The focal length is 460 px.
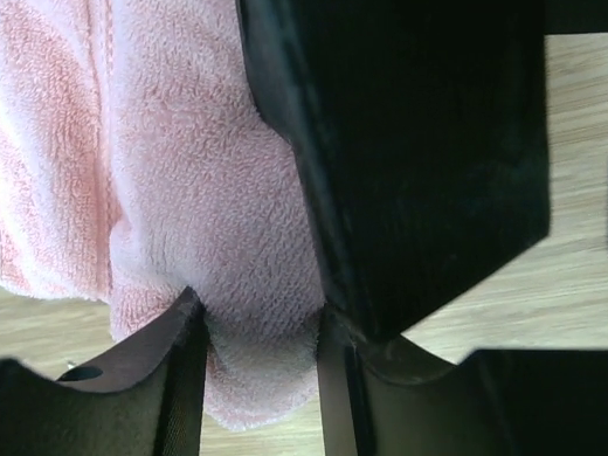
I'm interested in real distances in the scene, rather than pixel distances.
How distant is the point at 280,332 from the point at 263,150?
47 millimetres

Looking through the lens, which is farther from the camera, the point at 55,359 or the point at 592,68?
the point at 55,359

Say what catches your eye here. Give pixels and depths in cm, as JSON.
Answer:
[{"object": "towel", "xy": [174, 149], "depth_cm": 11.8}, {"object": "table", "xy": [595, 230], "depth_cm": 15.5}]

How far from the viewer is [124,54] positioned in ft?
0.392

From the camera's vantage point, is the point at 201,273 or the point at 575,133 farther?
the point at 575,133

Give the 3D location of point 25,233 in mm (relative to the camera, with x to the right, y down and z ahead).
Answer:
(-99, 2, 157)

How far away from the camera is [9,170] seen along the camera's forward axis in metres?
0.153

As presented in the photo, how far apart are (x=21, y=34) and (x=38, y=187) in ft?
0.159

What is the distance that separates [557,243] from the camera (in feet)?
0.518

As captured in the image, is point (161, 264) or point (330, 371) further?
point (161, 264)

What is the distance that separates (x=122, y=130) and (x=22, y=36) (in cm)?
4.8

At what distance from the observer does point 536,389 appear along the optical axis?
0.114 ft

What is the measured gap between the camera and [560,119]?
14.2 cm

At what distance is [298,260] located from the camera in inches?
4.58

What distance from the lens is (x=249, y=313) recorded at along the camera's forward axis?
0.118 metres

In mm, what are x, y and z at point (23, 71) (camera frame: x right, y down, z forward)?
(-87, -49, 137)

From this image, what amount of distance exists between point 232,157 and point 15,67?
8.1cm

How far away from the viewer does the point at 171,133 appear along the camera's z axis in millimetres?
118
